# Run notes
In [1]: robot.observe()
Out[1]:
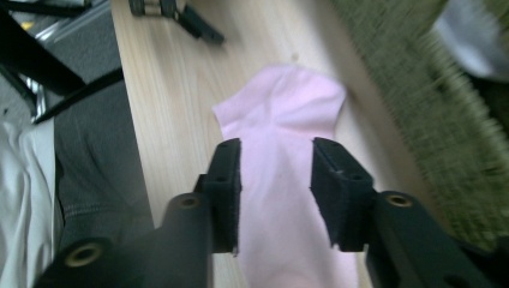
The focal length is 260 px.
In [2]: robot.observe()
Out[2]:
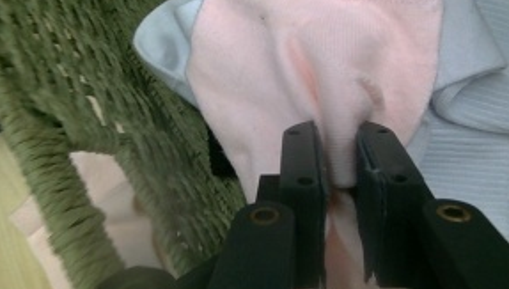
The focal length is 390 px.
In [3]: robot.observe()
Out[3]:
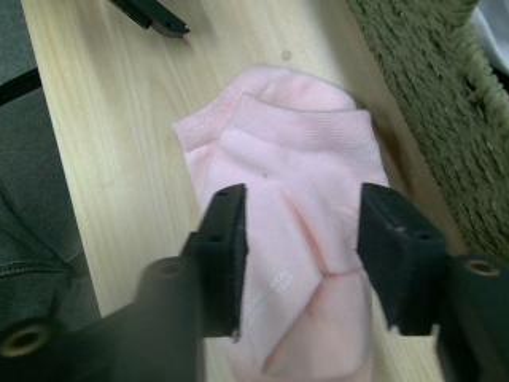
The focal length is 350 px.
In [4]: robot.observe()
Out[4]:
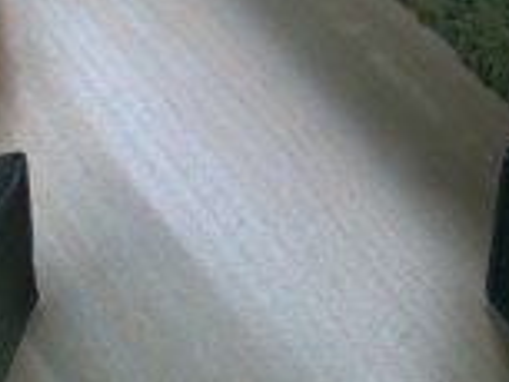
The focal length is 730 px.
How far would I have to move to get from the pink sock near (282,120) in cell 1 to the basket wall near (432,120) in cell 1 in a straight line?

0.096 m

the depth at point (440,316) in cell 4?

0.106 m

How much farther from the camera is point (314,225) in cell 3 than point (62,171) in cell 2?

0.031 m

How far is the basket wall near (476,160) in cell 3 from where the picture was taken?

0.122 m

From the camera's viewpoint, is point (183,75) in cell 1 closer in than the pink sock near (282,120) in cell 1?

nope

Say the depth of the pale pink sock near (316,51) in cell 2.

0.112 m

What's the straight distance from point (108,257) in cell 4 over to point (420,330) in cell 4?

0.046 m

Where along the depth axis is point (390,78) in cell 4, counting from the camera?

0.120 m

